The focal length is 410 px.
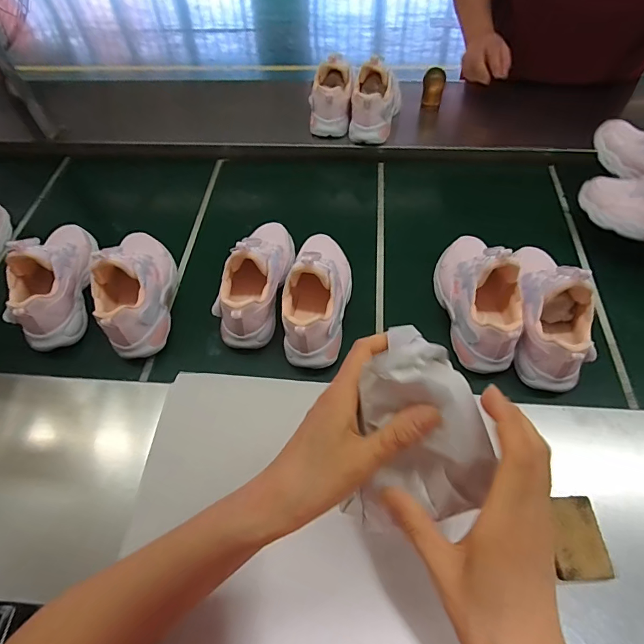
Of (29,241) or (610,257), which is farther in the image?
(610,257)

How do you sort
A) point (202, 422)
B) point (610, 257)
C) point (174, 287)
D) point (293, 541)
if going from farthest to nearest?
point (610, 257), point (174, 287), point (202, 422), point (293, 541)

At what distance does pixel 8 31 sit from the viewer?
1.300 m

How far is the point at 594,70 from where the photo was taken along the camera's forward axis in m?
0.758

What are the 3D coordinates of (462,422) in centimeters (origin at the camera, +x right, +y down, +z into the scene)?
(8.5, 6.1, 25.1)

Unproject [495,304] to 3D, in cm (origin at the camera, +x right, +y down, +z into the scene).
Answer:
(23.3, -2.3, 55.7)

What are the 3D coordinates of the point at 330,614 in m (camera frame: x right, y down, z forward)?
(0.007, 0.244, 0.346)

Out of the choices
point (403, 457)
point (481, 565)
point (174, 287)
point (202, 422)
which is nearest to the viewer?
point (481, 565)

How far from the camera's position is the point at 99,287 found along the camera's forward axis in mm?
554

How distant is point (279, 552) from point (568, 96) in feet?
3.054

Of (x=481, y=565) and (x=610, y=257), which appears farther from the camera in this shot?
(x=610, y=257)

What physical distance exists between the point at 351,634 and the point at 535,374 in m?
0.352

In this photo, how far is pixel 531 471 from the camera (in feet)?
0.769

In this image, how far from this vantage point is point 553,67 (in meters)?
0.789

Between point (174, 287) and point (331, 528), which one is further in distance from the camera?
point (174, 287)

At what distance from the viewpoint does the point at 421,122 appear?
84.4 centimetres

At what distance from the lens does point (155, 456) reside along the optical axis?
42.0 centimetres

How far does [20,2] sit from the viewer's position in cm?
128.9

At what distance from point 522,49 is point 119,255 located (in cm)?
82.5

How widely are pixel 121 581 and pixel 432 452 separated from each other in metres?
0.224

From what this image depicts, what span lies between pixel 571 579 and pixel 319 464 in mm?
311

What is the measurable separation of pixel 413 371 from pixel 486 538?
97 millimetres

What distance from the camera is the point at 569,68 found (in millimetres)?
778
